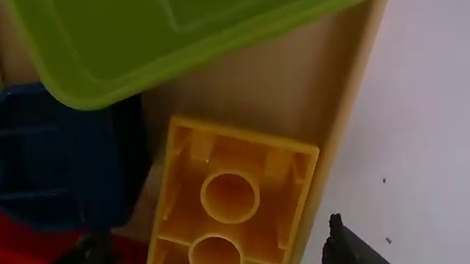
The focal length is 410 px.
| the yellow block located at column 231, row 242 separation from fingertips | 0.6 cm. |
